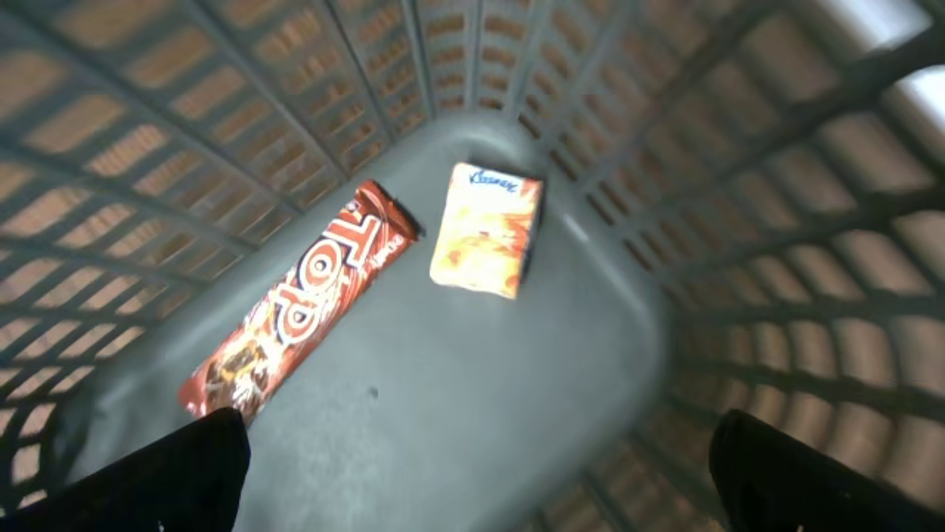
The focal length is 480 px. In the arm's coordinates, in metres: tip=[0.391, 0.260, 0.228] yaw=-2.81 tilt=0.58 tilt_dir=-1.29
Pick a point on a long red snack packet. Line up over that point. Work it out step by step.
Long red snack packet: pixel (369, 235)
Going straight down, the gripper lands at: (462, 363)
Error right in the picture ≈ -0.058 m
Error up in the picture ≈ 0.077 m
Picture right, in the arm's axes = (cos(yaw), sin(yaw)) = (cos(-2.81), sin(-2.81)) = (-0.946, -0.326)
Picture up, in the arm's axes = (-sin(yaw), cos(yaw)) = (0.326, -0.946)
Move = error right × picture right + error up × picture up = -0.058 × (-0.946, -0.326) + 0.077 × (0.326, -0.946) = (0.080, -0.054) m
Target = tip + move = (0.391, 0.260) + (0.080, -0.054) = (0.471, 0.206) m
Distance to move = √(0.080² + (-0.054)²) = 0.097 m
Lined up before the move (within 0.02 m)? 0.097 ≥ 0.02, so no
